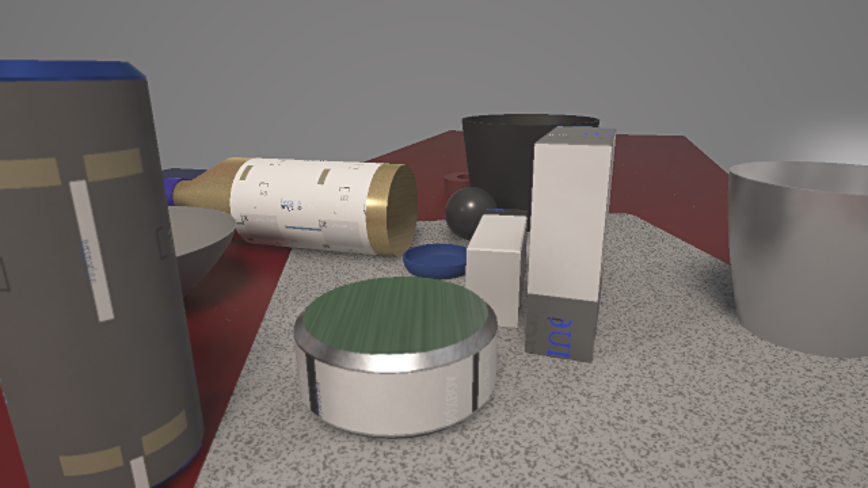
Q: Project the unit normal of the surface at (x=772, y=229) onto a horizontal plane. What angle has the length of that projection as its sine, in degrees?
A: Approximately 82 degrees
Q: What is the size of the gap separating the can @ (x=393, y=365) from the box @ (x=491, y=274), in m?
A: Approximately 0.02 meters
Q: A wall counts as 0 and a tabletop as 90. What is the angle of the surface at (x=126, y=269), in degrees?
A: Approximately 0 degrees
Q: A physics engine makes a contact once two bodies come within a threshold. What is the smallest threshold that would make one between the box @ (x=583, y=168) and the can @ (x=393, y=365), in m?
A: Approximately 0.02 meters
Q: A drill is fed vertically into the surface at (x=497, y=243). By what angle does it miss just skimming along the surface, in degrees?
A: Approximately 89 degrees
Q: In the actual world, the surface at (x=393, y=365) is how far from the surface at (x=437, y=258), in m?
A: Approximately 0.20 meters
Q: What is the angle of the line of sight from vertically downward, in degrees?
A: Approximately 72 degrees
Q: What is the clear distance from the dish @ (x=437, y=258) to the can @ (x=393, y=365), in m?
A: Approximately 0.08 meters
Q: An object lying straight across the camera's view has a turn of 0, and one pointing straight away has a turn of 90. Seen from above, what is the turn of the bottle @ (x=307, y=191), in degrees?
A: Approximately 17 degrees
